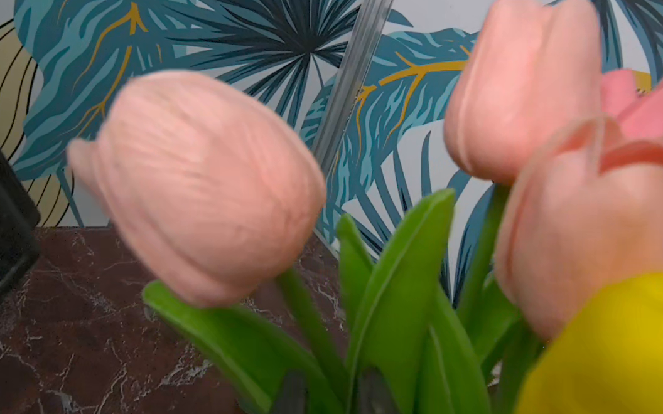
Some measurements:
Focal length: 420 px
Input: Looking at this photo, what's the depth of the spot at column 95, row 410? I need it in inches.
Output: 13.7in from the camera.
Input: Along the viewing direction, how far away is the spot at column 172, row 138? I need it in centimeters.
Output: I'd estimate 8.3cm.
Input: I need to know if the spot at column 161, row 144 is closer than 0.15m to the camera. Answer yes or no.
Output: yes
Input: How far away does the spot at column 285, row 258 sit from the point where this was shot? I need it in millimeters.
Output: I'd estimate 92mm.
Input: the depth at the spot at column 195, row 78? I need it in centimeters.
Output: Maybe 8.8cm.
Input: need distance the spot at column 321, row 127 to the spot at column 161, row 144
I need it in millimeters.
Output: Approximately 651mm.
